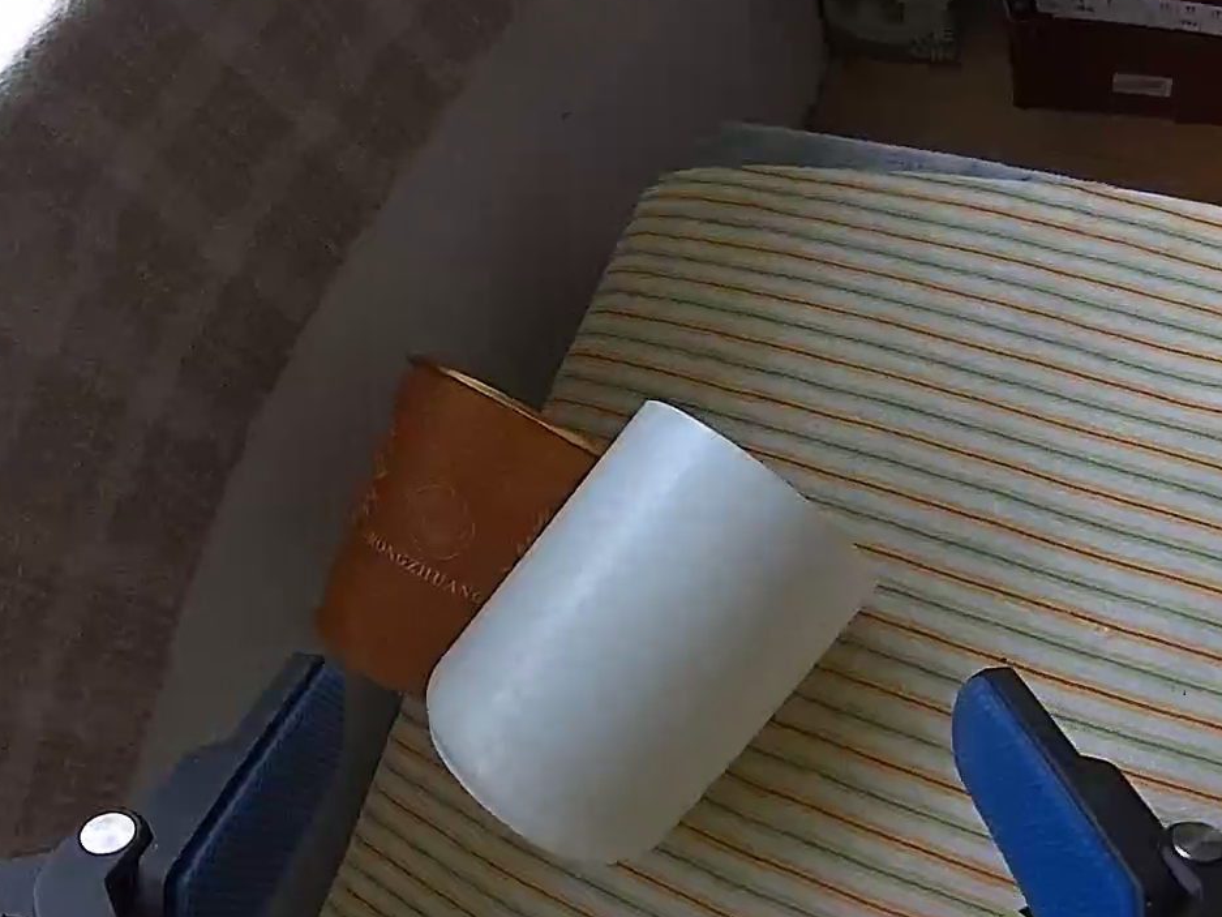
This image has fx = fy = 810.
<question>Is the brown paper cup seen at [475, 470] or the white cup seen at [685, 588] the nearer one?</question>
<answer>white cup</answer>
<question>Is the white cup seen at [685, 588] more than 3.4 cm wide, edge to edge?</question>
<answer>yes</answer>
